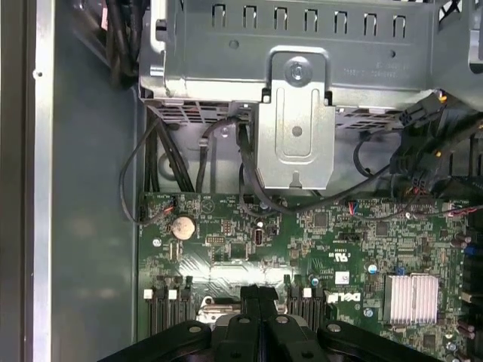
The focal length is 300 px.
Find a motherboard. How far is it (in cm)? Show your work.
Position in the image: (329, 259)
Edge pixels: (138, 261), (461, 282)
Apparent size = √((461 - 138)² + (282 - 261)²) = 324 px
Physical size ≈ 30.3 cm
Distance = focal length × physical size / apparent size = 300 × 30.3 / 324 = 28.1 cm
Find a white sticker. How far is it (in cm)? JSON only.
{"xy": [343, 277], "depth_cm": 27.5}
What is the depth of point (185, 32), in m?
0.18
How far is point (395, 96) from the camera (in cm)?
19.0
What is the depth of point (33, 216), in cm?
11.4
